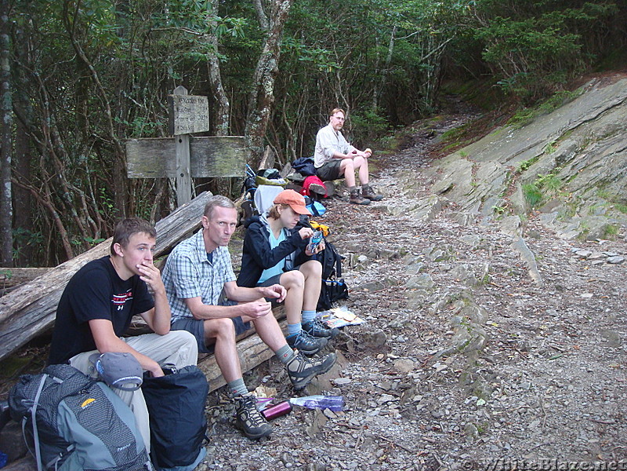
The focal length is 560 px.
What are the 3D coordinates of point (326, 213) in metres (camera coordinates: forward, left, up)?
(8.82, -0.20, 0.35)

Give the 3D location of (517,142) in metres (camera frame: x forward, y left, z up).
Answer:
(9.70, -3.54, 1.61)

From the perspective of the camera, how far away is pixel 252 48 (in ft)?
36.2

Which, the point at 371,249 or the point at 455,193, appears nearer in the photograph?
the point at 371,249

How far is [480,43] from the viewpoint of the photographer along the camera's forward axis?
15.4 meters

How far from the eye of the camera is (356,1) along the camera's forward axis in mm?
12445

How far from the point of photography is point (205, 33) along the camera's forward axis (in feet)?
24.6

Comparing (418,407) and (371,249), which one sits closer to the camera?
(418,407)

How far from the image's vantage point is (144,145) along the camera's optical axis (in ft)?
15.2

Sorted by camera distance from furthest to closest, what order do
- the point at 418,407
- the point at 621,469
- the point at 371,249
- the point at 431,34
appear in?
the point at 431,34 > the point at 371,249 > the point at 418,407 > the point at 621,469

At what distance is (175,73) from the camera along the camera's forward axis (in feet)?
30.1

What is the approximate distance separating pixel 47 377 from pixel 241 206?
4.49 metres

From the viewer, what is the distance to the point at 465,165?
9.88 meters

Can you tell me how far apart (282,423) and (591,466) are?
71.8 inches

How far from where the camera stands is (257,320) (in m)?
4.00

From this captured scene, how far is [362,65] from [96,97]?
839cm

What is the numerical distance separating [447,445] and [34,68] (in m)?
6.99

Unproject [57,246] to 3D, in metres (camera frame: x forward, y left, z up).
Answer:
(8.34, 3.81, -0.17)

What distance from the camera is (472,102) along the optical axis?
16969mm

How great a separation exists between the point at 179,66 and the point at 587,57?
7.53 meters

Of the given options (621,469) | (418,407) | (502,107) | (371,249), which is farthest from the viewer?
(502,107)

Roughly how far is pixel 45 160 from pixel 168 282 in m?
4.94

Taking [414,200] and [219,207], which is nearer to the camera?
[219,207]
